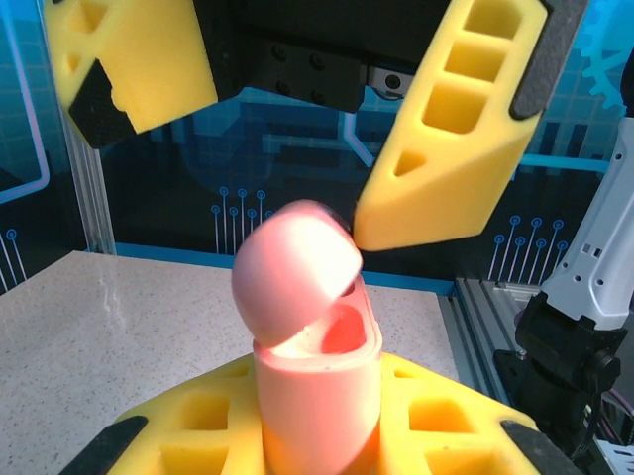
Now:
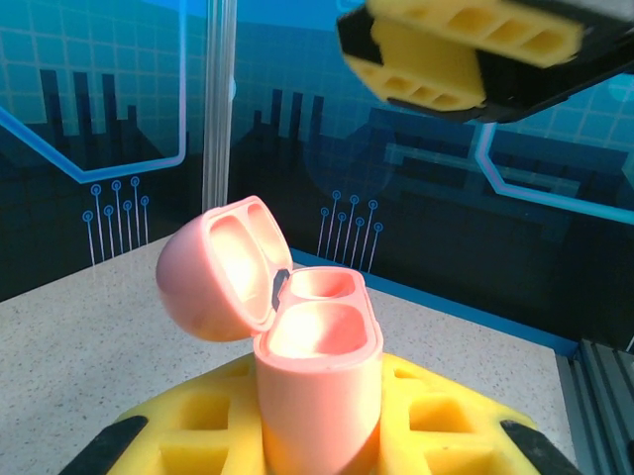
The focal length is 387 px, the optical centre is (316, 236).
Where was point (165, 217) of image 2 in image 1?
[41, 246]
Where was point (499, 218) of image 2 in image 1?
hidden
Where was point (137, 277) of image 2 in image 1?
[22, 319]
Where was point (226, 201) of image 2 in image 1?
[109, 215]
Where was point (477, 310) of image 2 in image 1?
[371, 272]
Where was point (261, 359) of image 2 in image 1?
on the gripper
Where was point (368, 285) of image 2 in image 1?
hidden
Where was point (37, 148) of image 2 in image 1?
out of view
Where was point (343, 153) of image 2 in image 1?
[222, 150]
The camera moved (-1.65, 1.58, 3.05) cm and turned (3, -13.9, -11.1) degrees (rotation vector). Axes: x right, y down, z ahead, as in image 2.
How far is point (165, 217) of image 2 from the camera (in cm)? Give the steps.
Match in image 1: (41, 246)
Lens distortion: small
Without the rotation = (41, 246) rotated by (-3, 13.9, 11.1) degrees = (164, 226)
Shift in y = 226 - 217 = 9 px, too small to triangulate
Depth by eye ≈ 74.6 cm
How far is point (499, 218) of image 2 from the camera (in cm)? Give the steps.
Match in image 1: hidden, so can't triangulate
Depth by eye ≈ 61.6 cm
